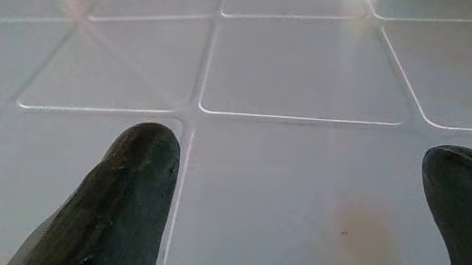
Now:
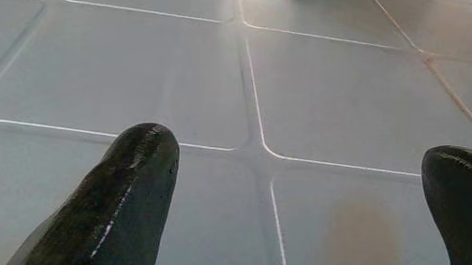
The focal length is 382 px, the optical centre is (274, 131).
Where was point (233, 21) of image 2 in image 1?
[367, 15]
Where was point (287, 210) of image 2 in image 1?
hidden
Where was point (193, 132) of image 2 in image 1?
[361, 111]
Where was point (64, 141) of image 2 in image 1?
[268, 125]
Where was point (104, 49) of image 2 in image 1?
[270, 52]
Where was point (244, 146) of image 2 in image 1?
[409, 120]
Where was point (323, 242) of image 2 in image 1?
out of view
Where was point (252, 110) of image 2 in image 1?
[407, 91]
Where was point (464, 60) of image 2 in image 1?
out of view
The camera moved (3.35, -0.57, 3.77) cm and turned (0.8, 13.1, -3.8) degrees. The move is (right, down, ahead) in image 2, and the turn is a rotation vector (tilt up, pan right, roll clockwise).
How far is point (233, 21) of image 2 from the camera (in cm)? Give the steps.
In image 1: (367, 15)
Lens distortion: small
With the camera's turn undone = (367, 15) rotated by (-0.8, -13.1, 3.8) degrees = (285, 28)
Disparity in x = 285 - 233 = 52 px
Pixels from centre = 285 - 274 = 11 px
Depth = (focal length · move right - pixels from centre · move ahead) / disparity = (382 · 3.35 - 11 · 3.77) / 52 = (1279.7 - 41.47) / 52 = 1238.23 / 52 = 23.8 cm
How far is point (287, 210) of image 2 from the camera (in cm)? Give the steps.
In image 1: hidden, so can't triangulate
Estimated depth ≈ 13.1 cm
